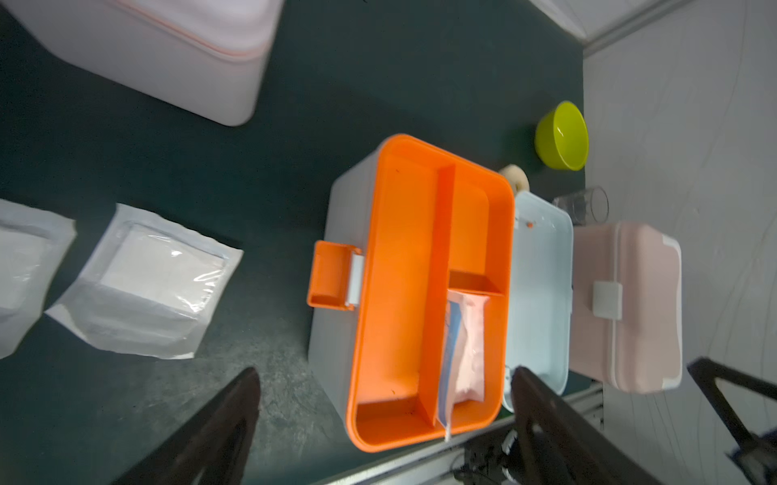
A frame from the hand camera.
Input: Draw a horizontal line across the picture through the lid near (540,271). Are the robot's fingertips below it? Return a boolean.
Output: True.
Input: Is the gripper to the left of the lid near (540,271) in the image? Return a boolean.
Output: true
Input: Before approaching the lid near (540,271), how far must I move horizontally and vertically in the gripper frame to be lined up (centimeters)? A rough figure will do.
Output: Move 20 centimeters right and 11 centimeters down.
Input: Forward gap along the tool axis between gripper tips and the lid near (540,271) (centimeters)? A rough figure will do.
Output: Around 23 centimeters forward.
